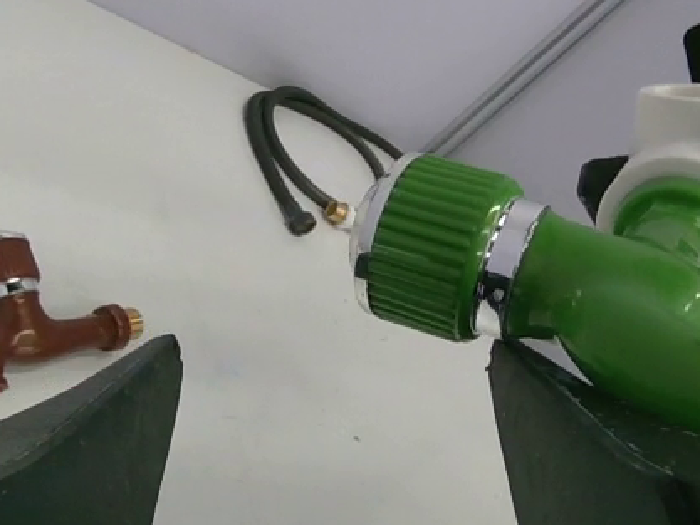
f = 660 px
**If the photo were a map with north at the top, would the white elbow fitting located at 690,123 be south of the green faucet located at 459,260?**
no

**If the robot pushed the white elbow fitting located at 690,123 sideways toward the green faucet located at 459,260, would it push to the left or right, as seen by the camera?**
left

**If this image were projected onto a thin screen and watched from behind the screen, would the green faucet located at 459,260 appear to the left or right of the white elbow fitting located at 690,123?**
right

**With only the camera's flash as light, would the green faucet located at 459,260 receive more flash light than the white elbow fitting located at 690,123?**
yes

